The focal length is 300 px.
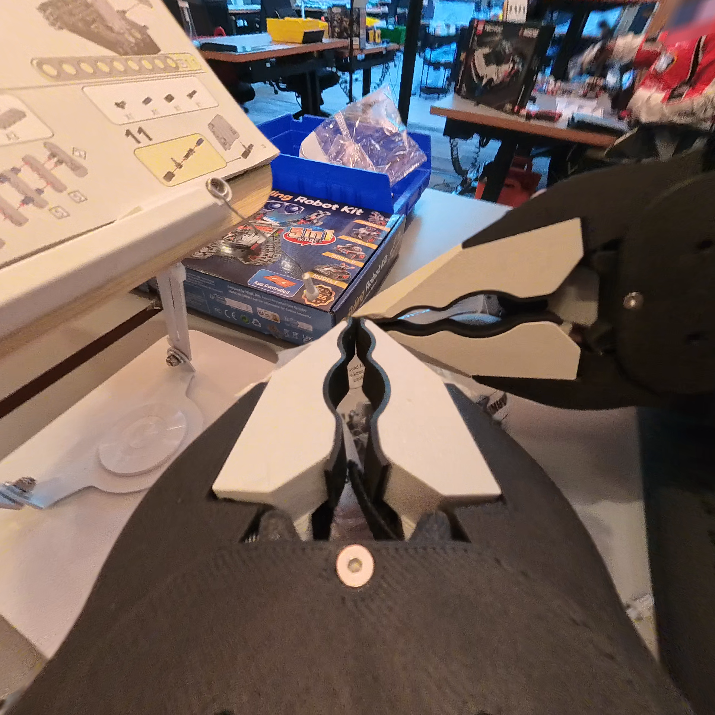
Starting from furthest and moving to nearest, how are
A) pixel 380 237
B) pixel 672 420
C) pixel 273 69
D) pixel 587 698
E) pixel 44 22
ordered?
pixel 273 69
pixel 380 237
pixel 672 420
pixel 44 22
pixel 587 698

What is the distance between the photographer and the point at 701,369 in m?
0.105

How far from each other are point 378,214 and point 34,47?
0.331m

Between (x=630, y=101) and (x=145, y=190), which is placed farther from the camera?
(x=630, y=101)

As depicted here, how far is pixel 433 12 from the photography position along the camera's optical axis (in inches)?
166.89

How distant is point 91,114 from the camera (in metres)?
0.136

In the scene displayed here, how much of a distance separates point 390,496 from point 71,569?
24.6cm

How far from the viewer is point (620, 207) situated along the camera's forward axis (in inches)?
4.00

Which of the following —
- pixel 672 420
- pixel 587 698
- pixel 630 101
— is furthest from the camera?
pixel 630 101

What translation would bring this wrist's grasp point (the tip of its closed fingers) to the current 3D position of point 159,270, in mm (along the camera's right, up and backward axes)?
(-103, 30, -4)

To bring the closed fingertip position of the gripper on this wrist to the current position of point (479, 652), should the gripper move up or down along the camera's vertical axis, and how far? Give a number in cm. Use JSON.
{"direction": "down", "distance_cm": 5.5}

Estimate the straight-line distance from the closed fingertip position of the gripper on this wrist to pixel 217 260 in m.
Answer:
0.240

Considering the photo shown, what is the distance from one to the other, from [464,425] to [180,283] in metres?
0.197

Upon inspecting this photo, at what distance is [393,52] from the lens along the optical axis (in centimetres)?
293.1

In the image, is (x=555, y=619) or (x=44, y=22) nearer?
(x=555, y=619)

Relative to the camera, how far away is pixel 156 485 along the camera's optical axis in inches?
2.58

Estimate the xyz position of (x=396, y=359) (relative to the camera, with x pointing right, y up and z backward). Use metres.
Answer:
(0.014, -0.001, -0.106)

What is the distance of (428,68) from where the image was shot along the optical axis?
4.335 meters

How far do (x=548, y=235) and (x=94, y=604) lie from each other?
15.4 cm

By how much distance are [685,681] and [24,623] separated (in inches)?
14.59

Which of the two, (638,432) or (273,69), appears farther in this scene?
(273,69)

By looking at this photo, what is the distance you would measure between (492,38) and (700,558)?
6.133ft

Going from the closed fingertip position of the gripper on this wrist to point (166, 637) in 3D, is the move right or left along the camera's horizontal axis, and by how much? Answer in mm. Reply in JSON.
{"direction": "left", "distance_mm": 27}

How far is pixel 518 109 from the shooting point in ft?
4.122

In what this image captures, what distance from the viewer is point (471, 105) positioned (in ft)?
4.553

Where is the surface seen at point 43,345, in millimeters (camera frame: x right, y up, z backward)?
(-327, 13, -312)

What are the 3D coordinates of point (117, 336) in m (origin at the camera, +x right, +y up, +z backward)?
(-0.260, 0.023, -0.324)
